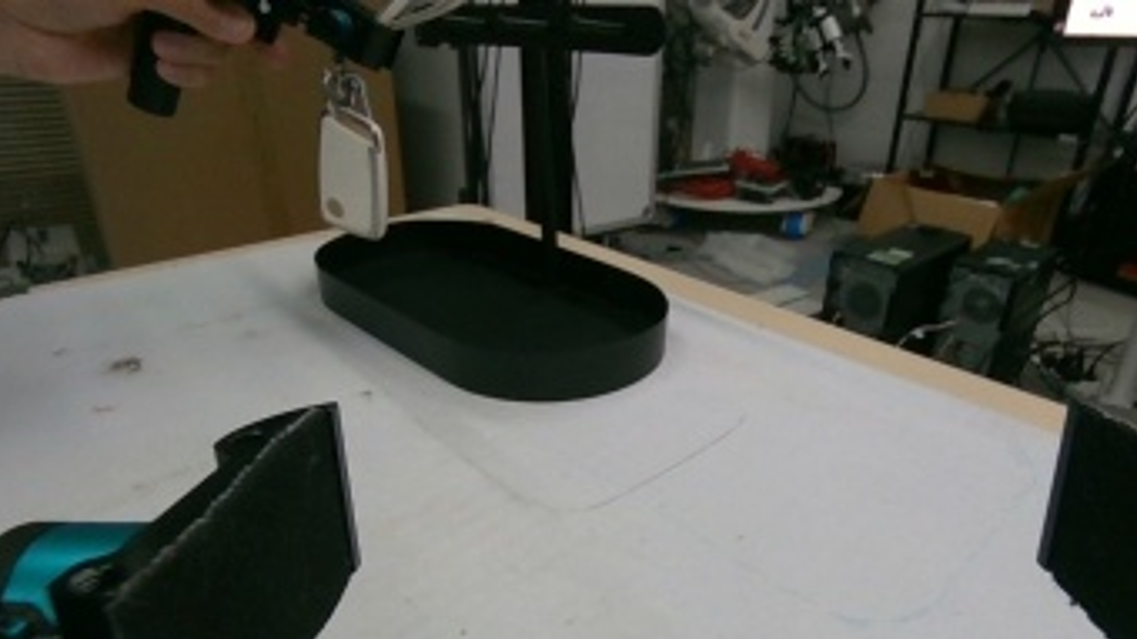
The keychain at (x=349, y=135) is how far from the camera?
38.6 cm
How long is the keychain at (x=349, y=135) at its longest point?
8.3 cm
